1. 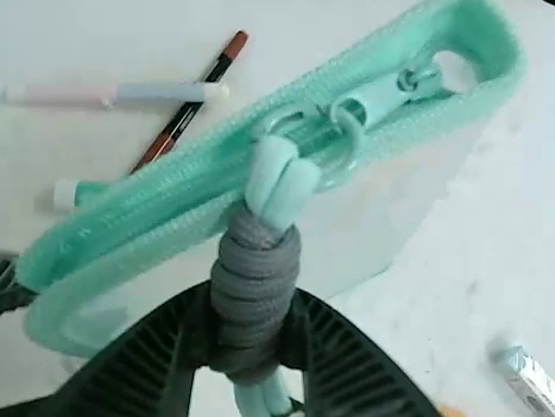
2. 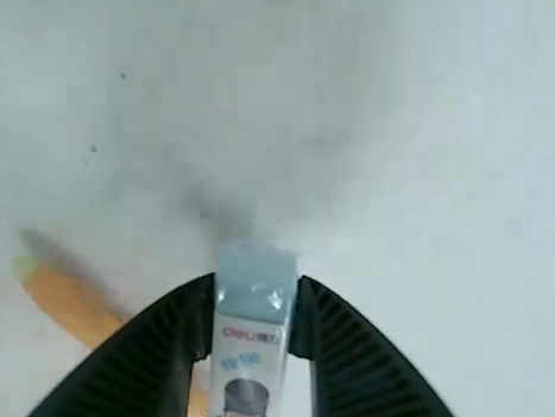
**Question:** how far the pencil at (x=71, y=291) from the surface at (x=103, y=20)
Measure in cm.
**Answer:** approximately 9.1 cm

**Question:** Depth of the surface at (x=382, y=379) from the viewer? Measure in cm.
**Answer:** approximately 9.9 cm

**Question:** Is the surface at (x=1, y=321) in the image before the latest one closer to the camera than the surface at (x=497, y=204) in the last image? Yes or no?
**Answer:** no

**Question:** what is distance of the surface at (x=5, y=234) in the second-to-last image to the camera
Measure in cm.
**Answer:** approximately 31.3 cm

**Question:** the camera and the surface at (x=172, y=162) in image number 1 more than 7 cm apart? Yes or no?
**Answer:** yes

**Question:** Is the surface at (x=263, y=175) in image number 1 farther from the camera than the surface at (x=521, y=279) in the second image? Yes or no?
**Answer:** no

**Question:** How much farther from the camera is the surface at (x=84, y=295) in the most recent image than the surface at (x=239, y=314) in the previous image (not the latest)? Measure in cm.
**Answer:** 6.7 cm

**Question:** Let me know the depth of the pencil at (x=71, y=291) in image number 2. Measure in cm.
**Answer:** approximately 18.3 cm

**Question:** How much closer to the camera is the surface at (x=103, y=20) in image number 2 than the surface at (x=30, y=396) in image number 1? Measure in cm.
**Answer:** 14.4 cm

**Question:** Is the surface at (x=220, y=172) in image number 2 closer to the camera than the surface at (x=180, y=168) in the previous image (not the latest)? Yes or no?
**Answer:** no

